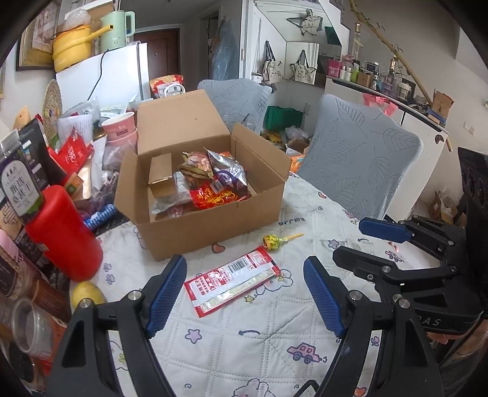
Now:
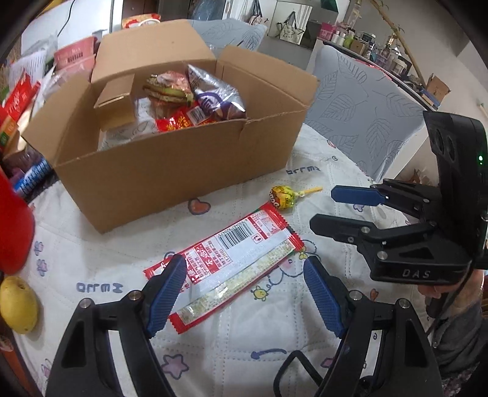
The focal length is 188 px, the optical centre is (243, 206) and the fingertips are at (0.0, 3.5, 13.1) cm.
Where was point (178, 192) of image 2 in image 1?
[205, 239]
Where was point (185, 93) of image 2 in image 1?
[207, 172]
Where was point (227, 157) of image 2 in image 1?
[232, 220]
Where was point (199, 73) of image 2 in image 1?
[215, 156]
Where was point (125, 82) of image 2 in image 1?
[165, 162]
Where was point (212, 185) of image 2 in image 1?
[226, 235]
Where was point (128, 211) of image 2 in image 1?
[176, 249]
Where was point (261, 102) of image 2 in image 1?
[260, 174]
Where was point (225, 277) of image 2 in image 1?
[229, 287]
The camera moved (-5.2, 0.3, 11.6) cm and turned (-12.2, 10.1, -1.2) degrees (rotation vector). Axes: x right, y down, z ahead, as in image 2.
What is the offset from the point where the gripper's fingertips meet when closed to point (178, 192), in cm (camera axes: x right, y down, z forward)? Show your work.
Match in image 1: (205, 239)
Lens distortion: small
With the camera's turn undone = (205, 239) rotated by (12.2, -10.1, 1.2) degrees = (169, 198)
Shift in x = 169 - 178 = -9 px, too small to triangulate
Depth ≈ 16.2 cm
Right of the camera ≈ -5.9 cm
Down from the camera ≈ -1.3 cm
From the fingertips = (right, down, depth) - fingertips = (-5.9, -1.3, 16.2) - (0.0, 3.5, 13.1) = (-5.9, -4.8, 3.1) cm
Between the fingers? no
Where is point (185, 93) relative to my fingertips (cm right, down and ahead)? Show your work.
Match in image 1: (207, 172)
Lens distortion: too large to triangulate
Depth ≈ 19.4 cm
Right of the camera ≈ -7.2 cm
Down from the camera ≈ -14.1 cm
From the fingertips = (right, down, depth) - fingertips = (-7.2, -14.1, 19.4) - (0.0, 3.5, 13.1) = (-7.2, -17.6, 6.3) cm
Between the fingers? no
